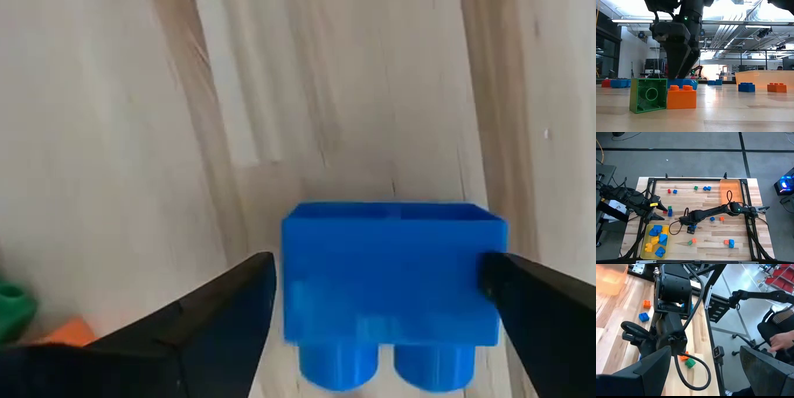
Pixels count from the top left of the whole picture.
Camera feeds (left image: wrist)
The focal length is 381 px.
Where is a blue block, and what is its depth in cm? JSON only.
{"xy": [393, 288], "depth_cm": 10.8}
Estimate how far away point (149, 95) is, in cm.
13.1
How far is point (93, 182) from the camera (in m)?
0.135
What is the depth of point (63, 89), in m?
0.131
